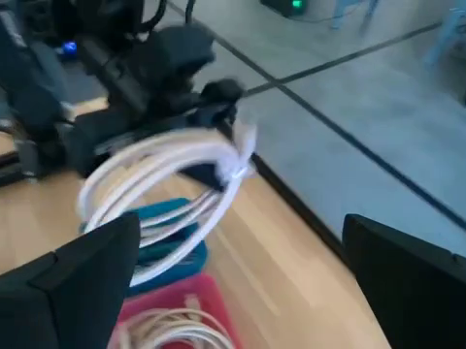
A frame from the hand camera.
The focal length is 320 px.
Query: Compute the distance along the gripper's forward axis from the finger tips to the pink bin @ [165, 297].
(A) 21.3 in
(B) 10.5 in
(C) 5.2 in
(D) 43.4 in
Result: (B)
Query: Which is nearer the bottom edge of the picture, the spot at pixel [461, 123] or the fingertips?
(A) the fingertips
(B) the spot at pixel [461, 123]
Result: (A)
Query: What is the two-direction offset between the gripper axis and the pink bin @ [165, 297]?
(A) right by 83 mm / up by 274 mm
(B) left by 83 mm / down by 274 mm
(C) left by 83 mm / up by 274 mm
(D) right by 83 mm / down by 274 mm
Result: (B)
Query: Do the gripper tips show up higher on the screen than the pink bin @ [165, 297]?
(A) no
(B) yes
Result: (B)
